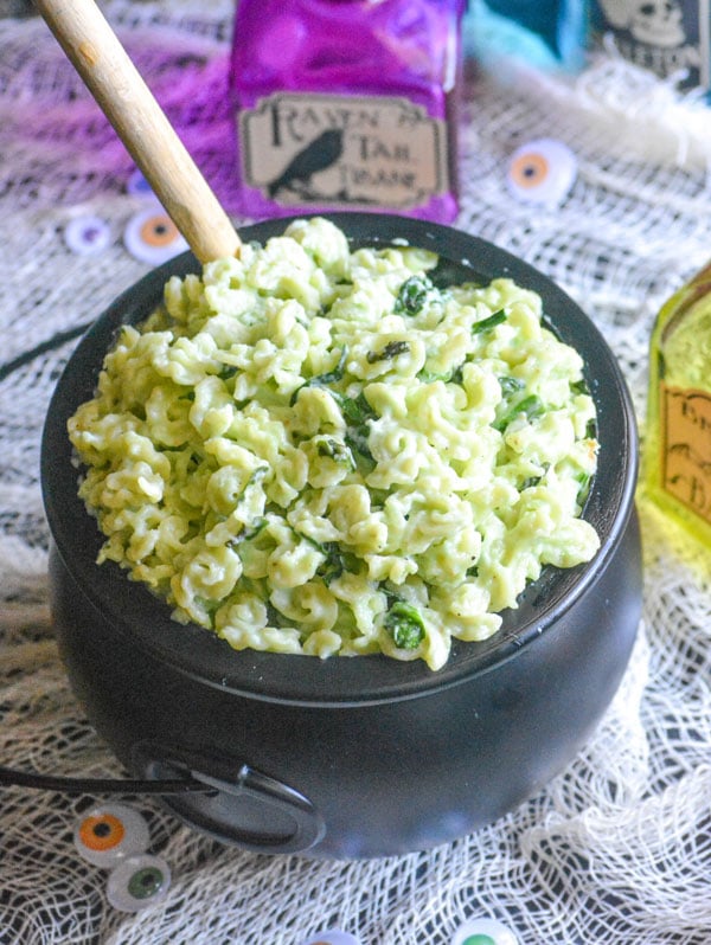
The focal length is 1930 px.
Length of the straight line joining the black plastic cauldron near (364, 706) and the cauldron rim near (372, 668)?
Straight line: 0.011 m.
Work out how far the green macaroni and cheese near (339, 449) is from the camera's viewpoint.
0.508 m, roughly.
Estimate how far from the lens the black plastic cauldron near (364, 706) is.
Approximately 0.503 m.
If you measured from the camera, how much farther would the googly eye candy near (110, 834) be than the cauldron rim near (372, 668)?
by 0.098 m
Checking: how far is pixel (705, 452) from my camera right now?
Close to 0.627 m.
